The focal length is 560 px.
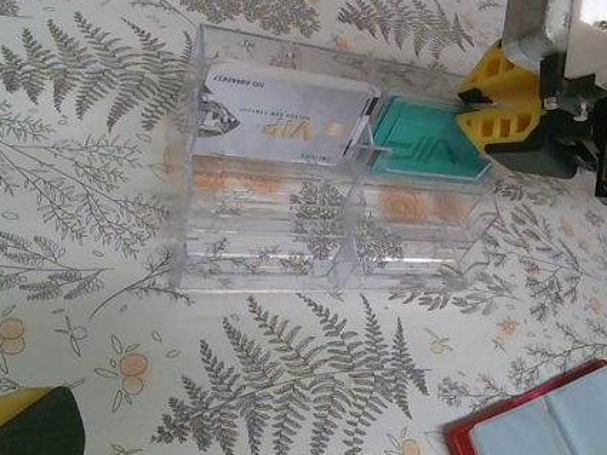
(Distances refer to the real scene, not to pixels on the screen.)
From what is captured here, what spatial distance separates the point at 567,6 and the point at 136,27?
0.298 meters

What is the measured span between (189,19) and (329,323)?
0.250 m

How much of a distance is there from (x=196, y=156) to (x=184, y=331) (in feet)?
0.306

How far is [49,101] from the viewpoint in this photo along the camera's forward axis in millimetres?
337

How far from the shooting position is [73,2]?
383mm

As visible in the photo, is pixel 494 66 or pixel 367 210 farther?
pixel 367 210

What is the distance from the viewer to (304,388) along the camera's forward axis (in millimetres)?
305

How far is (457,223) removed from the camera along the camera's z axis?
1.342 feet

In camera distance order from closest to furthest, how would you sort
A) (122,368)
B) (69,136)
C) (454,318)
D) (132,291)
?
1. (122,368)
2. (132,291)
3. (69,136)
4. (454,318)

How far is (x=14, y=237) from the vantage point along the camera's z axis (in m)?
0.291

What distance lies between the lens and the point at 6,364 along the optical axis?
0.856 ft

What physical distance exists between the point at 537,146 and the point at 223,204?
184 mm

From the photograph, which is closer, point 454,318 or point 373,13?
point 454,318

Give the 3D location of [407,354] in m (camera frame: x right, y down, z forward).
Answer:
(0.064, 0.077, 0.338)

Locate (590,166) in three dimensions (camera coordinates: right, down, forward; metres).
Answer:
(0.148, -0.032, 0.276)

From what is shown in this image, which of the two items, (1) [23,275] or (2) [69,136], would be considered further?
(2) [69,136]

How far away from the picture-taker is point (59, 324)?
277 mm

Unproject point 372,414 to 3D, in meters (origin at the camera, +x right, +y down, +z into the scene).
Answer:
(0.038, 0.104, 0.310)

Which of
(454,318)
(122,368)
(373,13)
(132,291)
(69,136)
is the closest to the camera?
(122,368)

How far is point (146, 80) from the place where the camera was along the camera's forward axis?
1.220 feet

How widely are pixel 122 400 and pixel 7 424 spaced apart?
7.96 inches

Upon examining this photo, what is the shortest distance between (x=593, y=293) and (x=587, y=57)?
0.293m

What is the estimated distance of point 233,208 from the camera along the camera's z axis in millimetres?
345
